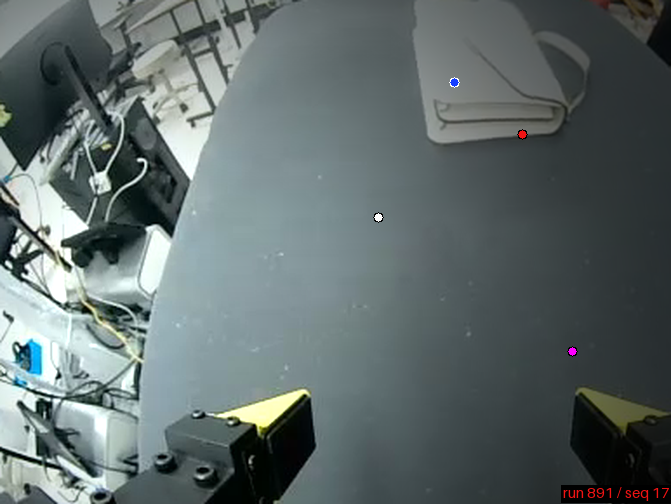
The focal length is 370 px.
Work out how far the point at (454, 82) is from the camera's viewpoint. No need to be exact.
294 mm.
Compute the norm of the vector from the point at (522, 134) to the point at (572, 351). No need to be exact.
222 mm.
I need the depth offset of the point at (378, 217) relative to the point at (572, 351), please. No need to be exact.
100 mm.
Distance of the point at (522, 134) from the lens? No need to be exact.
317 mm.
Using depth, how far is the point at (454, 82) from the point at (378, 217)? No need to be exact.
142 mm.
